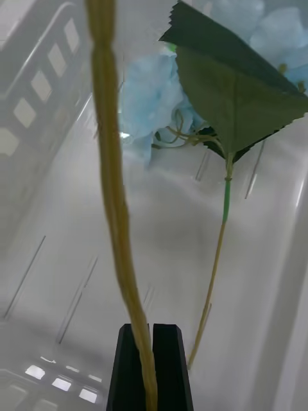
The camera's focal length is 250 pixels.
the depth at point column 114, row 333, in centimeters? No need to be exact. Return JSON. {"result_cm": 21}
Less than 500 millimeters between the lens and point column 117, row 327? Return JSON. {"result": true}
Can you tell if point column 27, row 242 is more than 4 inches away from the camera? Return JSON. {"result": true}
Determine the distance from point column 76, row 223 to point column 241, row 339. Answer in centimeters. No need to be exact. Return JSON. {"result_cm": 18}
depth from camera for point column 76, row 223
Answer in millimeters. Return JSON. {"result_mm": 230}
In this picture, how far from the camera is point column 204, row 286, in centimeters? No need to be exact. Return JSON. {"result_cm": 22}
